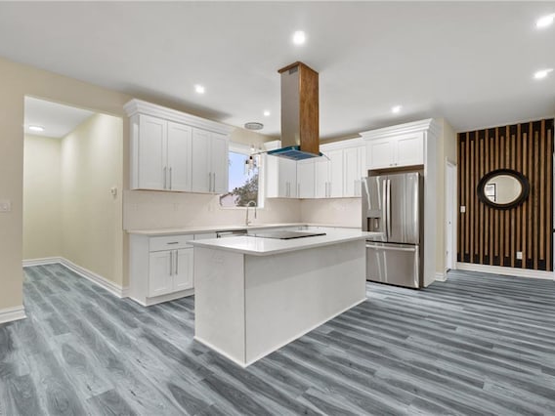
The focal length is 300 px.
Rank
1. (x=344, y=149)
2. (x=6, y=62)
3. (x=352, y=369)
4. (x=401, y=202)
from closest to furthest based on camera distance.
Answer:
(x=352, y=369) → (x=6, y=62) → (x=401, y=202) → (x=344, y=149)

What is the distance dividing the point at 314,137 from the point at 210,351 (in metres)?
2.35

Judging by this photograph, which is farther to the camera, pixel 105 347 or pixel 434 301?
pixel 434 301

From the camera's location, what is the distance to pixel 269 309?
250cm

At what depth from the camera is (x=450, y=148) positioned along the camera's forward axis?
5517mm

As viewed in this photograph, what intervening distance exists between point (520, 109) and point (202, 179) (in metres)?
5.00

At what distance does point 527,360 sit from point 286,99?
10.3ft

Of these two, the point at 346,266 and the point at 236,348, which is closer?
the point at 236,348

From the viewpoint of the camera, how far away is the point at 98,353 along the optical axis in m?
2.47

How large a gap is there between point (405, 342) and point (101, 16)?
12.4ft

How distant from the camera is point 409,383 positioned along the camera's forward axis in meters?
2.05

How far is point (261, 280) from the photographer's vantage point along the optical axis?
96.1 inches

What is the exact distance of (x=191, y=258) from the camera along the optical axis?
405cm

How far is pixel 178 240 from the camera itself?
153 inches

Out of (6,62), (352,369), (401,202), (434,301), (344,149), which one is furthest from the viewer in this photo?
(344,149)

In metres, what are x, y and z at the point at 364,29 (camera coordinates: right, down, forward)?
(0.76, -1.54, 2.55)

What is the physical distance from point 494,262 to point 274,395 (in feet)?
18.1

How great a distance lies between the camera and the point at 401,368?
2.23 meters

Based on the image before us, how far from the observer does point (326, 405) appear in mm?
1816

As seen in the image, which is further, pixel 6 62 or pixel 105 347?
pixel 6 62

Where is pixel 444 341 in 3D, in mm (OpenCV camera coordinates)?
(1515, 1211, 2687)

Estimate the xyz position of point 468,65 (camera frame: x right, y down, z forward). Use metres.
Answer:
(2.05, -1.53, 3.17)

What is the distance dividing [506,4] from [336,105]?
2.34m
